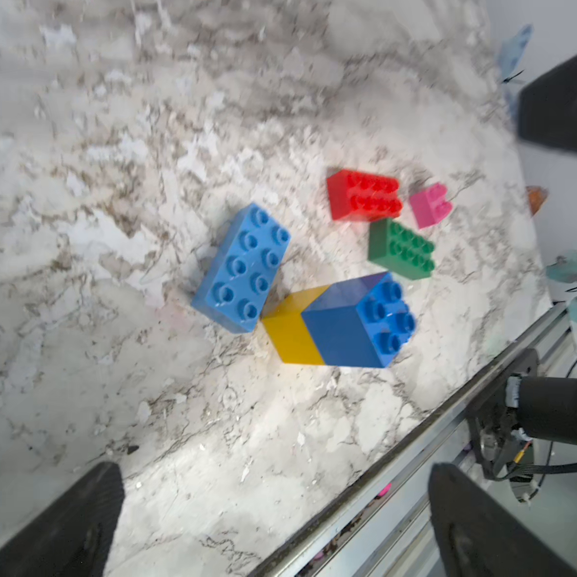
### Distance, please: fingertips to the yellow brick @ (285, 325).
Approximately 9.6 cm.

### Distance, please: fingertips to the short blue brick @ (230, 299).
Approximately 8.9 cm.

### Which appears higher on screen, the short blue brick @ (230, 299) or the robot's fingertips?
The short blue brick @ (230, 299).

